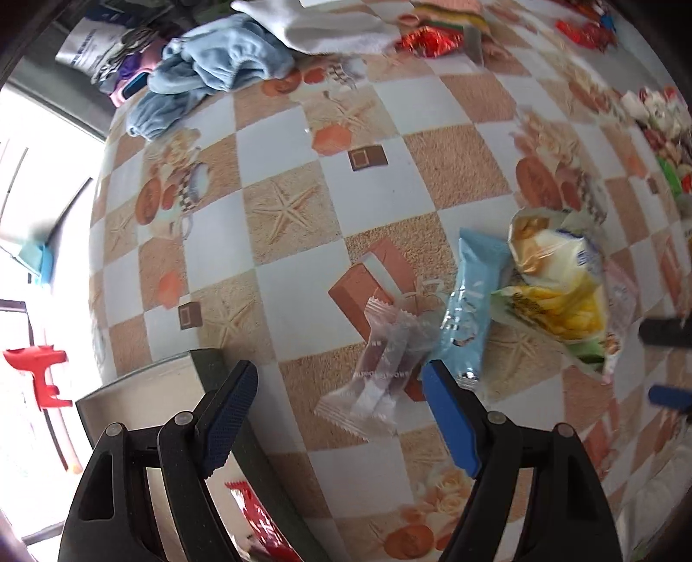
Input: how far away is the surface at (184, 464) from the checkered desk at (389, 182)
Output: About 180 millimetres.
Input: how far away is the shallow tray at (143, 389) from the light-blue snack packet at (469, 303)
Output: About 261 millimetres.
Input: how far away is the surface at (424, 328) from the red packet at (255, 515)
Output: About 181 millimetres.
